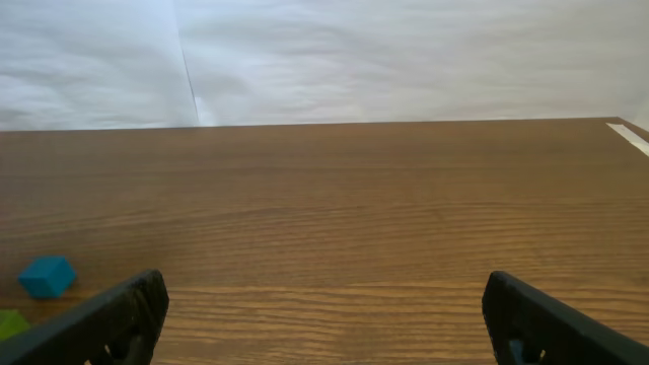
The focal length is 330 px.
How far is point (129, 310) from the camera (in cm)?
8.2
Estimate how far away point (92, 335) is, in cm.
7.0
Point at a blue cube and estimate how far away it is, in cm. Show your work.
Pixel: (46, 276)
Edge pixels: (32, 261), (63, 293)
Apparent size = √((63 - 32)² + (293 - 261)²) = 45 px
Real size ≈ 4.2 cm
Depth = focal length · real size / apparent size = 330 · 4.2 / 45 = 30.8 cm
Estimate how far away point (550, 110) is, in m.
0.625
